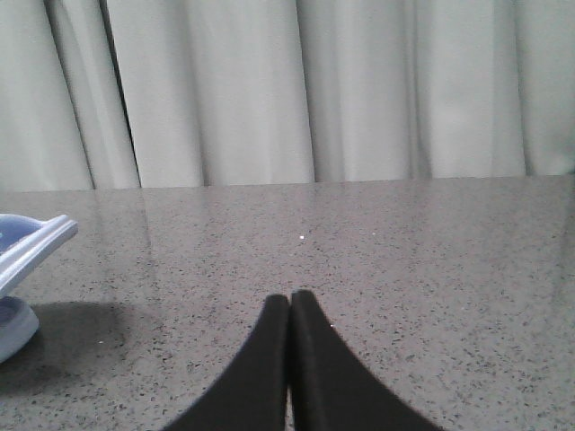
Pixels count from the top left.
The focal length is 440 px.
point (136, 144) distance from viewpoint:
64.8 cm
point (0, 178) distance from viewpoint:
70.6 cm
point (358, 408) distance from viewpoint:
6.6 cm
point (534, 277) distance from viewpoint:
34.5 cm
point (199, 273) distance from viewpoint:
38.5 cm
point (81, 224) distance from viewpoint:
52.9 cm
